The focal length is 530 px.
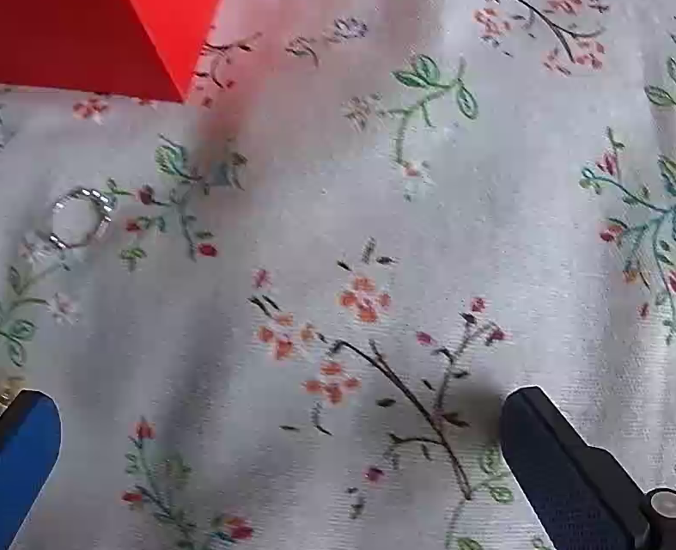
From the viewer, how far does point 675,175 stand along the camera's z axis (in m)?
0.128

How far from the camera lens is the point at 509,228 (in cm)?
12.5

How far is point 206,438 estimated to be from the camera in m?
0.116

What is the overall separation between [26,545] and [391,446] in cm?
9.9

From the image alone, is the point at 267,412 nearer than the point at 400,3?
Yes

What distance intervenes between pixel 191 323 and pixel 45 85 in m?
0.091

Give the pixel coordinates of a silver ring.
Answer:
[80, 219]

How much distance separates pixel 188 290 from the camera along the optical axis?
0.123m

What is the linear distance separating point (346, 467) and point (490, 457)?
0.110 ft

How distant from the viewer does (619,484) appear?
7.5cm

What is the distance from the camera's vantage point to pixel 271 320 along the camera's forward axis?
0.121 metres

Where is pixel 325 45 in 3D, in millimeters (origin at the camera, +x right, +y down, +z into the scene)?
(-2, -63, 138)

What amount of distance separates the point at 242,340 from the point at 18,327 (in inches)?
2.56

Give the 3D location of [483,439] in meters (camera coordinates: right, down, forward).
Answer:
(0.034, 0.038, 0.116)

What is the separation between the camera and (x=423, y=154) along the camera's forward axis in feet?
0.419

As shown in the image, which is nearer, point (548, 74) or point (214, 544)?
point (214, 544)

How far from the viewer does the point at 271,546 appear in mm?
110
